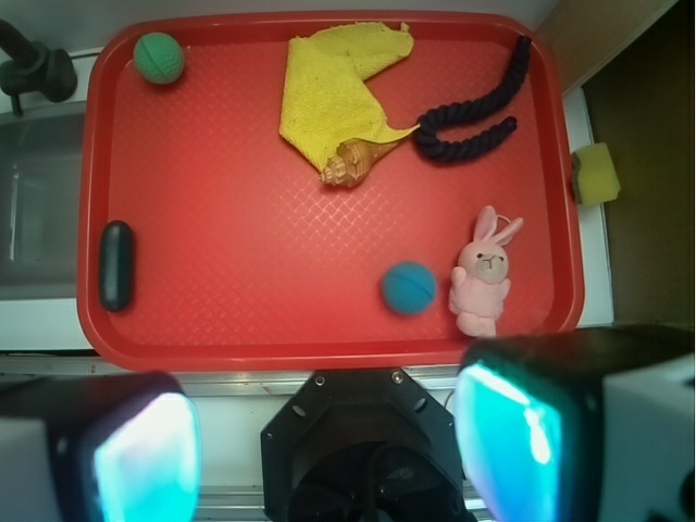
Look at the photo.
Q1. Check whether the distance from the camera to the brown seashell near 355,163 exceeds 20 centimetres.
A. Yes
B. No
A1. A

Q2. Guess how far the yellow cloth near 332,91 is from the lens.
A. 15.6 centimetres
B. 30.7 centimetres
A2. B

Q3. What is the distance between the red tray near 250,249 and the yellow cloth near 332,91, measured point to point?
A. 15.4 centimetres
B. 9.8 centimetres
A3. A

